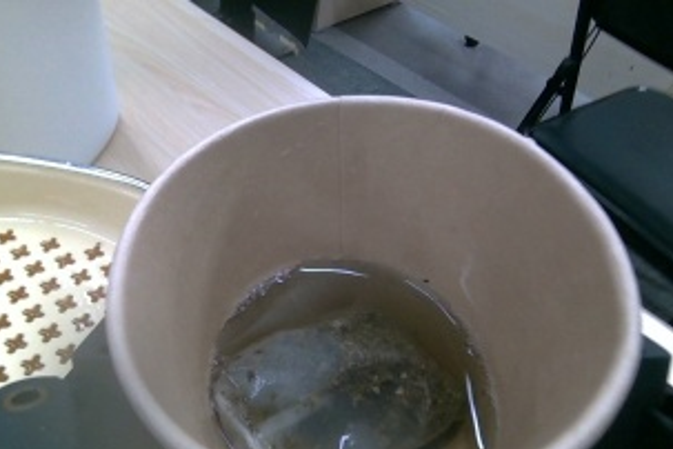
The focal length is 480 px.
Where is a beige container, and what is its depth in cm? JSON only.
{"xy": [394, 183], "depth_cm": 10.2}
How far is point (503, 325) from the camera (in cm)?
9.7
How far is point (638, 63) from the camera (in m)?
1.17
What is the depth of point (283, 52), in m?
1.71
